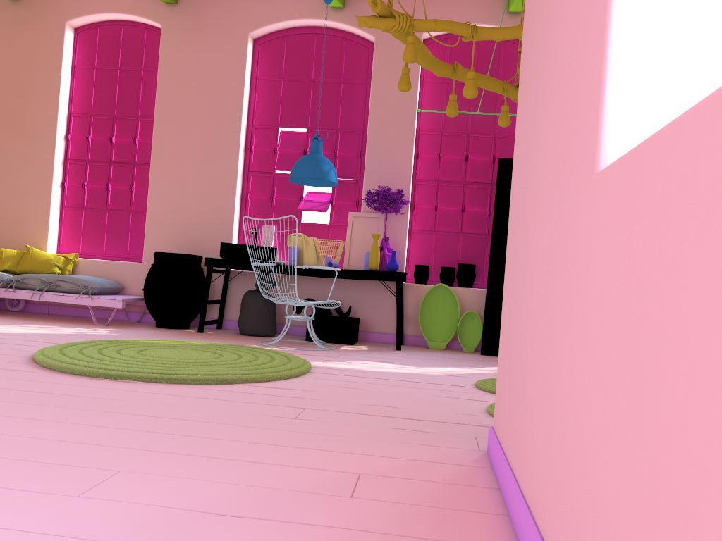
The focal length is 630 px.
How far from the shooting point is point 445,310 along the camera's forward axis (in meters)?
7.05

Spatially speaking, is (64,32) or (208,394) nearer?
(208,394)

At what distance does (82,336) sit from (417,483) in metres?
4.38

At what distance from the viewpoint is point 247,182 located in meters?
7.60

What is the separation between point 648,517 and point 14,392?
308 centimetres

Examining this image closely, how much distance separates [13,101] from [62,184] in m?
1.15

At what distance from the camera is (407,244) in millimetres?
7332

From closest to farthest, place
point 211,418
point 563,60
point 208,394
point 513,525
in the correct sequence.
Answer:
point 563,60
point 513,525
point 211,418
point 208,394

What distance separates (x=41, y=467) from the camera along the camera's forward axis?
6.60 feet

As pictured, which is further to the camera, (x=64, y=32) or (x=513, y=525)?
(x=64, y=32)

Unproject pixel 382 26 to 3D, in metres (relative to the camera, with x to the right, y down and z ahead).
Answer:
(0.14, -1.65, 4.11)

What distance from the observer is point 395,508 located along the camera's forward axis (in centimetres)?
188

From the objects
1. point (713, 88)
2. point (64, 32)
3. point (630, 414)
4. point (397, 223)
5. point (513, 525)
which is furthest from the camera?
point (64, 32)

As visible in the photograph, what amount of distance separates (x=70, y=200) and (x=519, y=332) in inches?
285

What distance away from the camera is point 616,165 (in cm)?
108

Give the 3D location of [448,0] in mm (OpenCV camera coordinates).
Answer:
(1005, -3178, 7157)

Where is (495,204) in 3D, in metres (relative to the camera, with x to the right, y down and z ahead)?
(1.49, -0.81, 6.95)

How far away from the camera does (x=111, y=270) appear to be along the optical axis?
7.55 m

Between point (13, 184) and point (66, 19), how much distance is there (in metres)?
2.13

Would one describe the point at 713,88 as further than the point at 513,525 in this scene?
No

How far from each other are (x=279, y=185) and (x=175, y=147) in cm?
132

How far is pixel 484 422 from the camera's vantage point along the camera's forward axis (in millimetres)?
3224

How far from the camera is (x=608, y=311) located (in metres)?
1.07
